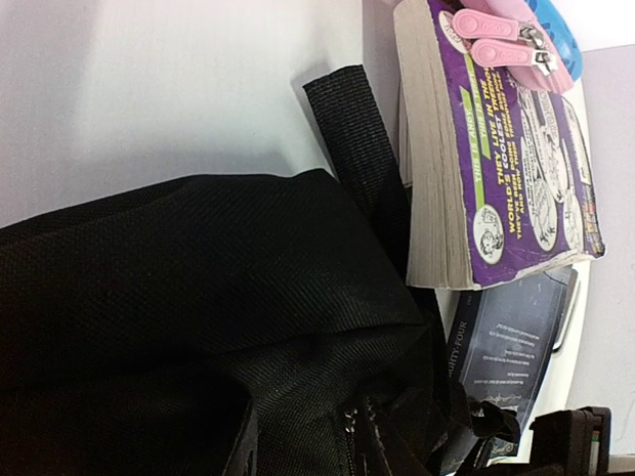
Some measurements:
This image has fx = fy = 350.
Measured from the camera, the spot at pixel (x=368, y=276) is 11 cm away.
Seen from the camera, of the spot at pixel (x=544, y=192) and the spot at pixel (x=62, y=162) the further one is the spot at pixel (x=544, y=192).
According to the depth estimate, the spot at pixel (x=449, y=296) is 20 cm from the camera.
